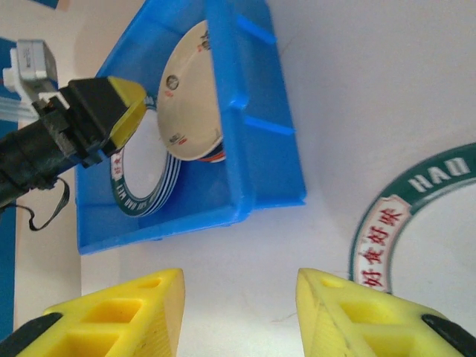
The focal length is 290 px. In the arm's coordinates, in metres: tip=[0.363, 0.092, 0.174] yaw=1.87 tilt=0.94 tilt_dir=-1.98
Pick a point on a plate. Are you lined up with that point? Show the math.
Plate: at (189, 114)
Where the gripper would land, going straight down: (399, 243)
Offset right in the picture ≈ -0.213 m
Offset up in the picture ≈ 0.130 m
Picture right, in the arm's axes = (cos(yaw), sin(yaw)) = (cos(1.87), sin(1.87)) = (-0.295, 0.956)
Picture up, in the arm's axes = (-sin(yaw), cos(yaw)) = (-0.956, -0.295)
Move = offset right × picture right + offset up × picture up = -0.213 × (-0.295, 0.956) + 0.130 × (-0.956, -0.295) = (-0.061, -0.242) m
Goal = tip + move = (0.363, 0.092) + (-0.061, -0.242) = (0.302, -0.150) m
Length of the move = √((-0.061)² + (-0.242)²) = 0.250 m
Lined up (within 0.02 m)? 0.250 ≥ 0.02, so no
